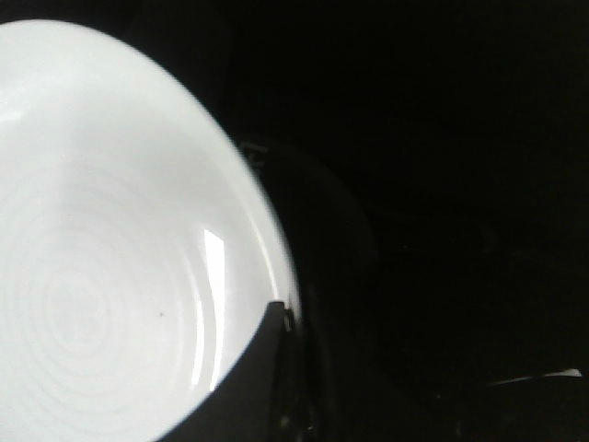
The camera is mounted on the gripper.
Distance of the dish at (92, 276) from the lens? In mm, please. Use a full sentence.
The dish at (92, 276) sits 161 mm from the camera.
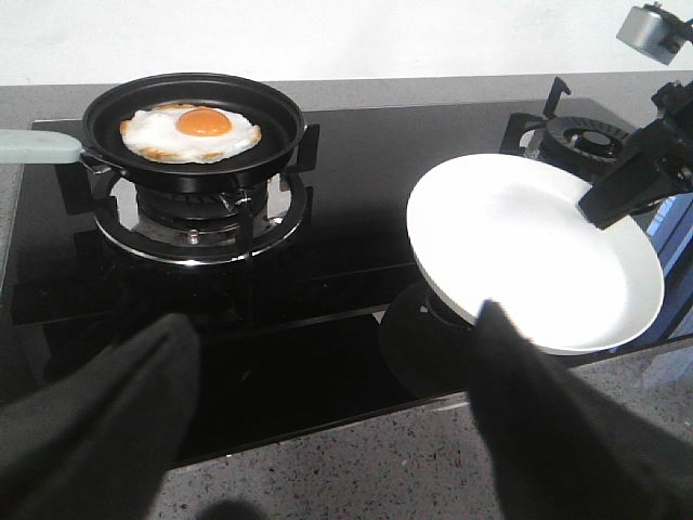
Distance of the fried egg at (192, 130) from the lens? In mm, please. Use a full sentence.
The fried egg at (192, 130) sits 422 mm from the camera.
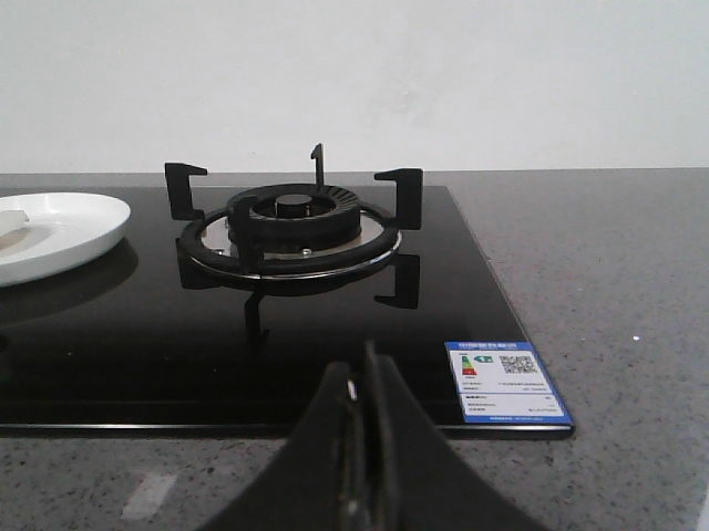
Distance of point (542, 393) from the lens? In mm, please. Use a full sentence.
Point (542, 393) sits 253 mm from the camera.
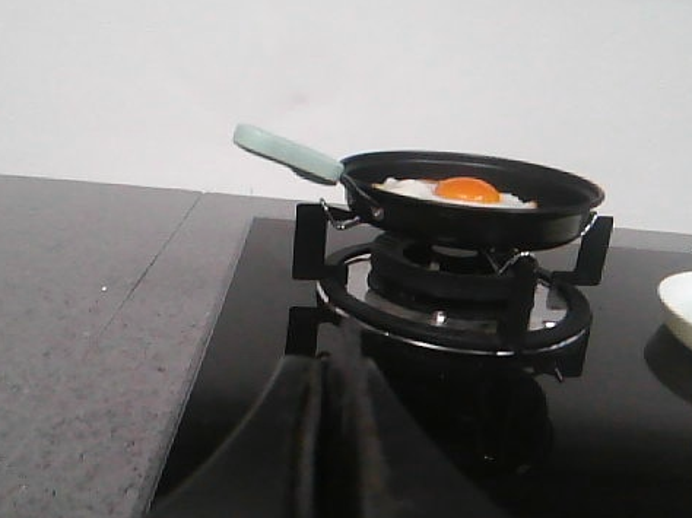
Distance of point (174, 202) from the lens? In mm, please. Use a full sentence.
Point (174, 202) sits 682 mm from the camera.
